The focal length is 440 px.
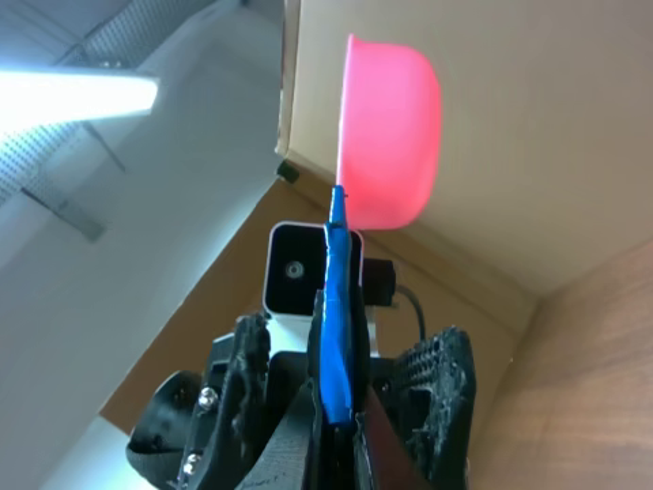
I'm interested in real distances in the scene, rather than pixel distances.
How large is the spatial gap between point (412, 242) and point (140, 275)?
1.77 metres

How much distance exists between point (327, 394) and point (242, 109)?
2859 mm

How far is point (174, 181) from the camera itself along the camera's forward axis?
2591mm

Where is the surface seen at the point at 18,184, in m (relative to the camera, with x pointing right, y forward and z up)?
(-1.499, 2.170, 0.295)

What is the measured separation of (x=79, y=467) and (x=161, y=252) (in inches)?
43.27

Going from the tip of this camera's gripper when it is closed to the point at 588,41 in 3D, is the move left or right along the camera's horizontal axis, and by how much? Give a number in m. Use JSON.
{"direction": "right", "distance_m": 0.342}

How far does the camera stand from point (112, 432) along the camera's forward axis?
2.15 metres

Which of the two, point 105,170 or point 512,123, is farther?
point 105,170

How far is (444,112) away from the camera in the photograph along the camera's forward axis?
80.0 cm

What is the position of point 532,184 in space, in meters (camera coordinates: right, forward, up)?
(0.388, 0.817, 0.114)

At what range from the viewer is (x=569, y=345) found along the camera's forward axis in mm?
818

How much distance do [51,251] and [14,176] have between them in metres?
0.47

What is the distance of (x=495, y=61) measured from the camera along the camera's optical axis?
663 mm

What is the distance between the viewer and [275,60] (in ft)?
9.44

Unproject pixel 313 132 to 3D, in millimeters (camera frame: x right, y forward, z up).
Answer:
(-31, 1081, 274)

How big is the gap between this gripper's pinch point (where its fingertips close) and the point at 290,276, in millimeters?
115

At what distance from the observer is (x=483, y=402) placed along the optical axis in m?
1.00

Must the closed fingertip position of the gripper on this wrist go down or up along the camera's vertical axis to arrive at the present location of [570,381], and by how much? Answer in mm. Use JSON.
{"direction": "down", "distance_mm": 201}

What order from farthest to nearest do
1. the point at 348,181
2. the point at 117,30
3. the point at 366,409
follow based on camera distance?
the point at 117,30 → the point at 348,181 → the point at 366,409

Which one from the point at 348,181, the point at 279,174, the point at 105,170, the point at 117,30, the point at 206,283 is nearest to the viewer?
the point at 348,181

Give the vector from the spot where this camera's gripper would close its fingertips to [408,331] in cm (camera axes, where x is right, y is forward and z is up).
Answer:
(19.3, 94.5, -17.0)

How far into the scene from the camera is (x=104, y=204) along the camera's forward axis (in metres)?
2.53

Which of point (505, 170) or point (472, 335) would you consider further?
point (472, 335)

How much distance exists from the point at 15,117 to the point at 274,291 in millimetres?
1820

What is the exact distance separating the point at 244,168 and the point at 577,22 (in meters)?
2.24

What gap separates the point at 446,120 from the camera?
81.2 centimetres

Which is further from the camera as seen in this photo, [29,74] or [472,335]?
[29,74]
